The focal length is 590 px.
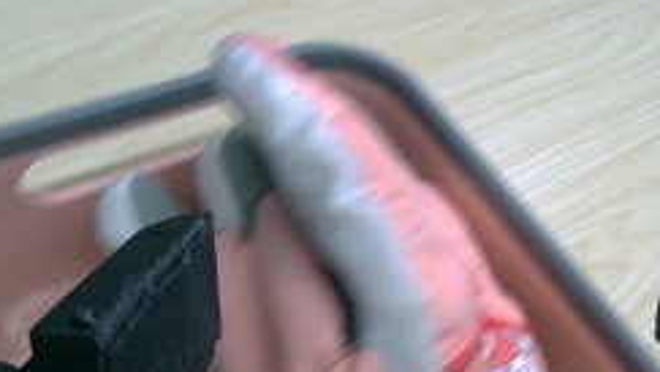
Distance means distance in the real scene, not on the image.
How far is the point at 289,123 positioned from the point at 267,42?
22.9 centimetres

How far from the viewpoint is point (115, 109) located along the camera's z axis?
0.198 metres

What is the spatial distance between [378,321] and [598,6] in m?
0.397

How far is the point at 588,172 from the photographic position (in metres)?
0.334

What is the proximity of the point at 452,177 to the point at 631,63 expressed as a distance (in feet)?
0.867

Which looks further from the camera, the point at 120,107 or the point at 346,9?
the point at 346,9

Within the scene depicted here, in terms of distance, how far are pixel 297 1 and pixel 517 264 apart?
0.252 metres

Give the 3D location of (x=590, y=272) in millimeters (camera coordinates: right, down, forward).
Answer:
(136, 45, 293)

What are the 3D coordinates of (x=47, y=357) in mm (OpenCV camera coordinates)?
(-30, 18, 64)

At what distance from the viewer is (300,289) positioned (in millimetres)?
151

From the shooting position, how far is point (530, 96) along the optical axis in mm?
366

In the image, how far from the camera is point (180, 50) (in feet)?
1.136

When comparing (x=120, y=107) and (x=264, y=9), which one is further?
(x=264, y=9)

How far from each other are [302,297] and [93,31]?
0.258 metres

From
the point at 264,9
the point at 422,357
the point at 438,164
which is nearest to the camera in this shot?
the point at 422,357

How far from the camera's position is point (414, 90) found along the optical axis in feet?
0.741

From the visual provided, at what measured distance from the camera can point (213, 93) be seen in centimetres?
21.1

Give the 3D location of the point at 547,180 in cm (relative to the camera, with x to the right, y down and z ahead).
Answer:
(12.4, -0.3, 32.6)

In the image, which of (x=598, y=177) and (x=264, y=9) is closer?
(x=598, y=177)

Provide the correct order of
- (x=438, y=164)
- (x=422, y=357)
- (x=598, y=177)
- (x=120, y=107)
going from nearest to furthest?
(x=422, y=357) < (x=120, y=107) < (x=438, y=164) < (x=598, y=177)

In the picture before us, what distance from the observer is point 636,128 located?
14.32 inches

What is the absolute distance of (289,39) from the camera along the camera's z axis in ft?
1.198

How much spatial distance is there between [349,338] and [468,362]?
0.098 feet
